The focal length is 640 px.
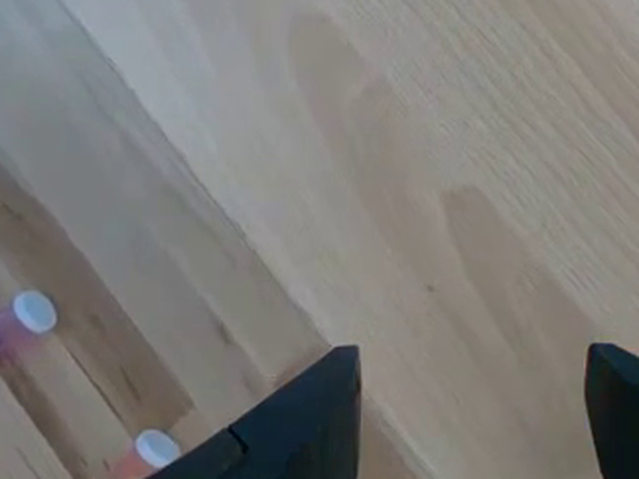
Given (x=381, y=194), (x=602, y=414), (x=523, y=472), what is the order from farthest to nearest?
(x=381, y=194) > (x=523, y=472) > (x=602, y=414)

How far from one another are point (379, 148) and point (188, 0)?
0.326 ft

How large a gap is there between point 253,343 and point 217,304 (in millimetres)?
33

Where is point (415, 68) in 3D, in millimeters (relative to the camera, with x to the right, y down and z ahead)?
(37, -66, 246)

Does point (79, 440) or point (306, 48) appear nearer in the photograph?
point (306, 48)

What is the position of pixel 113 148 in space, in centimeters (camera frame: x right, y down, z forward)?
(-12.9, -5.8, 43.7)

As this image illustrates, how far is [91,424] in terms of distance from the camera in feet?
1.36

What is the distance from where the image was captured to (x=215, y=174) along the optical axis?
25.8 centimetres

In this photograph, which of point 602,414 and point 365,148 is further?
point 365,148

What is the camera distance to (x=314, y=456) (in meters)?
0.07

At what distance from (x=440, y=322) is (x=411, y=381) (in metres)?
0.02

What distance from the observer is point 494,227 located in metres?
0.23

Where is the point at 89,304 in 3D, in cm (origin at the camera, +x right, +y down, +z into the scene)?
(-14.1, 4.1, 42.6)

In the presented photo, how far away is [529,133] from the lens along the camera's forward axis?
232mm

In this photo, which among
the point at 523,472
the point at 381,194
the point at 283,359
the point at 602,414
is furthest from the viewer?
the point at 283,359

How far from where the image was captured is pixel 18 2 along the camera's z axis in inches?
18.41

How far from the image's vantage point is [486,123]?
23.7cm

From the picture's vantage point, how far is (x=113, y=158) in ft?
1.43

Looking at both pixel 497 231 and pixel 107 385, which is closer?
pixel 497 231

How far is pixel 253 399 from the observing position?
0.39m

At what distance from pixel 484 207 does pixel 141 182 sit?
262 millimetres

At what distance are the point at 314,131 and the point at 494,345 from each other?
10.6cm

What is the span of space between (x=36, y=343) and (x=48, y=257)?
55 mm
